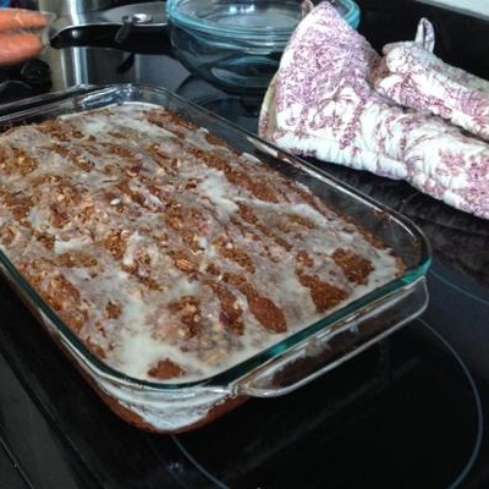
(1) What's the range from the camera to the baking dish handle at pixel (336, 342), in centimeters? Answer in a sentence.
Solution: Relative to the camera, the baking dish handle at pixel (336, 342) sits at a depth of 66.1 centimeters.
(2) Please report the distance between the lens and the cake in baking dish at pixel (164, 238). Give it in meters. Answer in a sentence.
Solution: The distance from the camera to the cake in baking dish at pixel (164, 238) is 0.761 meters.
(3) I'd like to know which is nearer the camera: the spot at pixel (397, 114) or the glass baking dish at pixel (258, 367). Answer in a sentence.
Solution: Between the spot at pixel (397, 114) and the glass baking dish at pixel (258, 367), the one more in the foreground is the glass baking dish at pixel (258, 367).
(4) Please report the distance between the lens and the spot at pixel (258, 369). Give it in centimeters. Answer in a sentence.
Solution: The spot at pixel (258, 369) appears at a camera distance of 62.1 centimeters.
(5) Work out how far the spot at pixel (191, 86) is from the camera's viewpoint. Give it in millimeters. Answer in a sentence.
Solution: The range from the camera to the spot at pixel (191, 86) is 1145 millimeters.
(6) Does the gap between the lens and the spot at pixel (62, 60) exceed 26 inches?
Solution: yes
